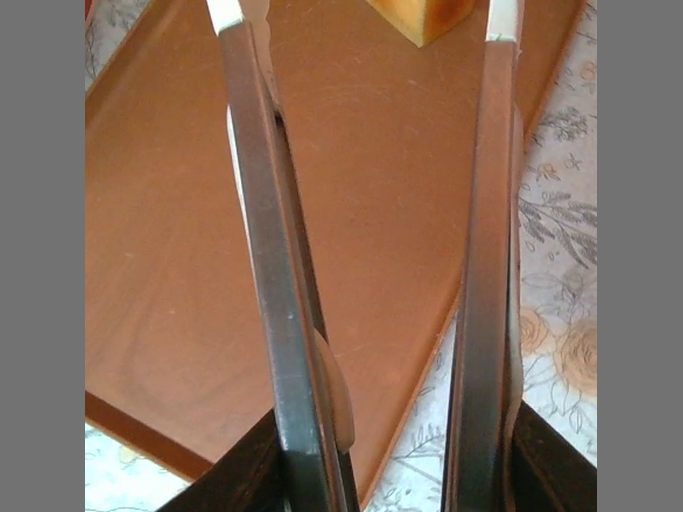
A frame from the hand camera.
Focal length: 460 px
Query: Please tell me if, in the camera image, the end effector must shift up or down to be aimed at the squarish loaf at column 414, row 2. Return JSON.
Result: {"result": "up"}
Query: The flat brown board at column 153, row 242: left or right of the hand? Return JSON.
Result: {"result": "left"}
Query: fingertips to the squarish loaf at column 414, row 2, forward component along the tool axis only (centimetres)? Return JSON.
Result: {"result_cm": 23.0}
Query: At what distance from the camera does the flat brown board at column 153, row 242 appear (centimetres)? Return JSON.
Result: {"result_cm": 27.1}
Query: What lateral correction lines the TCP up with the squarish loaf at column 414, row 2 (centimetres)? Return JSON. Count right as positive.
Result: {"right_cm": 1.3}
